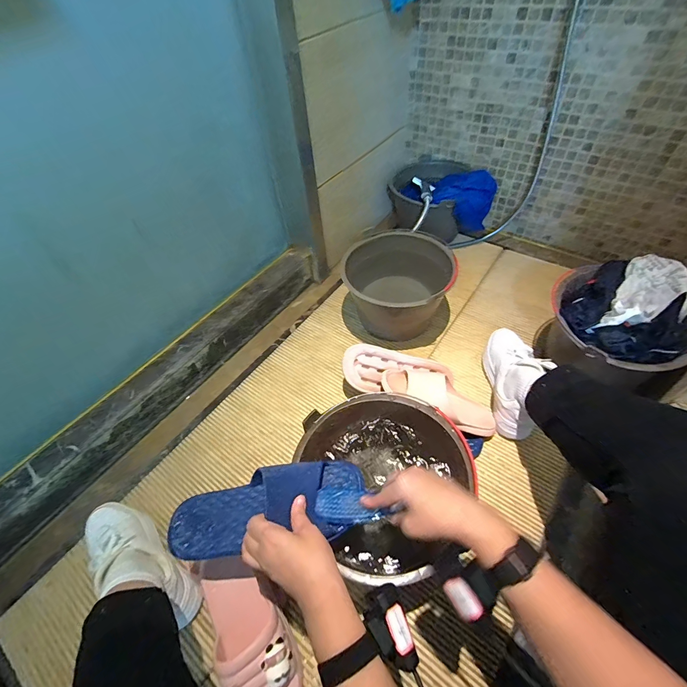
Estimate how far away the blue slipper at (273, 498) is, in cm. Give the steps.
Edge pixels: (167, 528), (365, 491)
True span parallel to the image plane ≈ 27.8 cm
Apparent span = sqrt((365 - 167)^2 + (528 - 491)^2) = 201 px
Focal length ≈ 340 px
Distance from the camera = focal length * true span / apparent span = 340 * 27.8 / 201 = 47.0 cm
